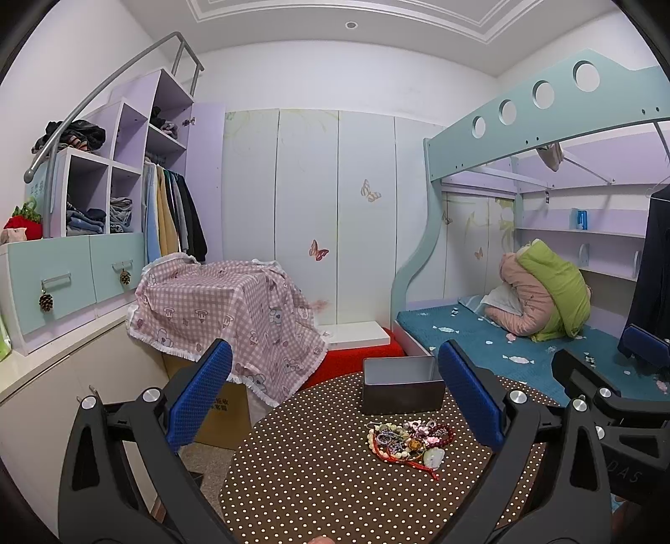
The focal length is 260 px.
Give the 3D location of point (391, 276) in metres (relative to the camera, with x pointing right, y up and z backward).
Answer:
(0.387, -0.051, -1.726)

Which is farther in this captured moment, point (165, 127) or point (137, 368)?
point (165, 127)

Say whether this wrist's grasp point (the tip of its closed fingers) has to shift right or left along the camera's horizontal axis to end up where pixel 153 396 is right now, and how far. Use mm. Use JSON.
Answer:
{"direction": "left", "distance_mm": 60}

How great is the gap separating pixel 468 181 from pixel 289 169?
1.282 meters

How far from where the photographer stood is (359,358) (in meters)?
1.391

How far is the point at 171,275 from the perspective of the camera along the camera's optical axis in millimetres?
1029

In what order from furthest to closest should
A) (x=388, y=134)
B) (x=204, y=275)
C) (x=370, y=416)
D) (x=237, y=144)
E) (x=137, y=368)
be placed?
(x=388, y=134) > (x=237, y=144) > (x=204, y=275) > (x=137, y=368) > (x=370, y=416)

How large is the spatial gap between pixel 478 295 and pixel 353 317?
3.361ft

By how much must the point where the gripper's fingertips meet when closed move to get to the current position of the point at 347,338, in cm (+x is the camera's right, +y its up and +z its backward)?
(7.5, -37.0, -133.1)

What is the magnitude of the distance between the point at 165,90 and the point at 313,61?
1071 mm

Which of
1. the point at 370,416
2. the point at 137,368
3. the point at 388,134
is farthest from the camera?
the point at 388,134

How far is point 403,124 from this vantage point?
1.585 meters

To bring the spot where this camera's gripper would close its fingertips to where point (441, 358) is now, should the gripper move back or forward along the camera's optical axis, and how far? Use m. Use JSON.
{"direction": "back", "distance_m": 0.024}

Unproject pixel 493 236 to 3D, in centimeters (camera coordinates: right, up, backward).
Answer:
(127.6, 26.3, -177.8)

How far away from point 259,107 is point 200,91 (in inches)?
20.21

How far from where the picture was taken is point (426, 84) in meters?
1.576

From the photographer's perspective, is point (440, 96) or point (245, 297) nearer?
point (245, 297)

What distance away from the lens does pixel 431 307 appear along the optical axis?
1787 mm

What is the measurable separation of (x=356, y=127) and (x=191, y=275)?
1371 mm

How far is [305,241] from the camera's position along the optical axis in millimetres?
1622

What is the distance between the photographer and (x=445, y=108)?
5.324 ft

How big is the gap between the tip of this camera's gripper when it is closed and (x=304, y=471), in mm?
279

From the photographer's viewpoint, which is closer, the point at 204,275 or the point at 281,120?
the point at 204,275

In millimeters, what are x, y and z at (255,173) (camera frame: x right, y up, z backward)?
(-509, 610, -1511)

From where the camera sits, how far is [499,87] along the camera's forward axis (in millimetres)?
1654

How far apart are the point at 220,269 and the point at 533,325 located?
1.676 m

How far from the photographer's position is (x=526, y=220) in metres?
1.691
